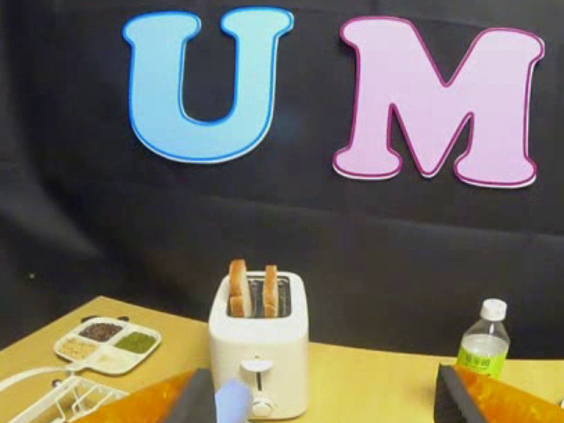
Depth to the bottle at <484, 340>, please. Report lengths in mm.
That's 472 millimetres.

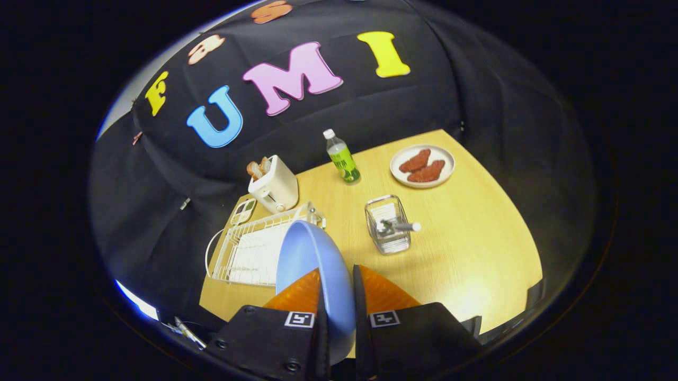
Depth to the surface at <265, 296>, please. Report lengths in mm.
That's 375 millimetres.

